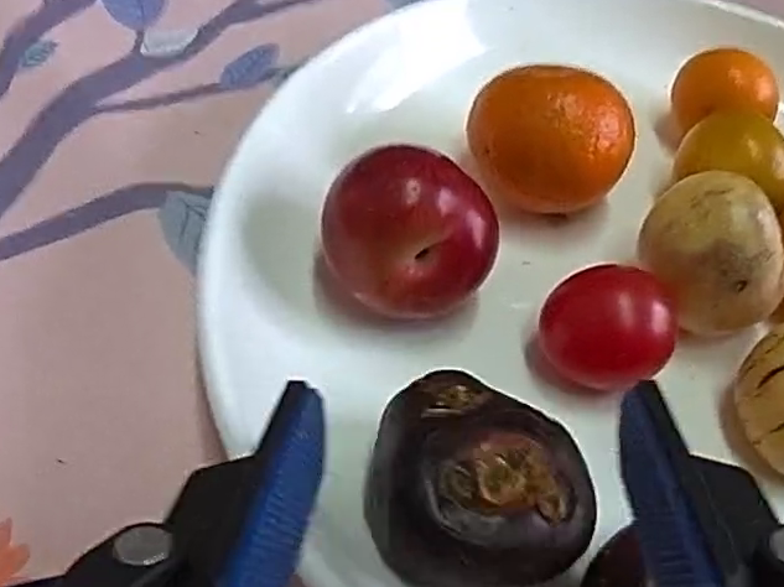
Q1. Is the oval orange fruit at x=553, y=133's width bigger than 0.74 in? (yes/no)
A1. Yes

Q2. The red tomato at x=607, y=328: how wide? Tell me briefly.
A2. About 1.3 in.

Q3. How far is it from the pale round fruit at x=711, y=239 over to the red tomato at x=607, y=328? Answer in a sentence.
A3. It's about 1.3 in.

